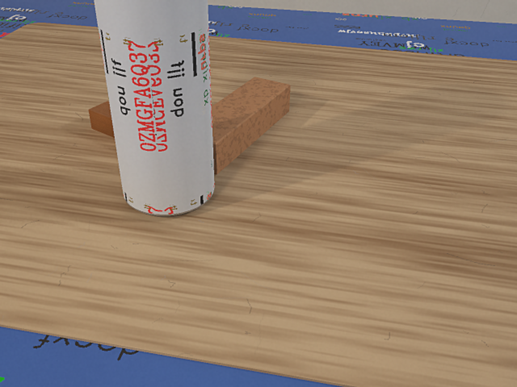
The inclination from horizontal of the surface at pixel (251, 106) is 0°.
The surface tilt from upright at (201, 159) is 0°.
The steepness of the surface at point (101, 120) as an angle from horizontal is 90°.
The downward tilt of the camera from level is 34°.
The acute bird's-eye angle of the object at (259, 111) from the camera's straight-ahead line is 28°.
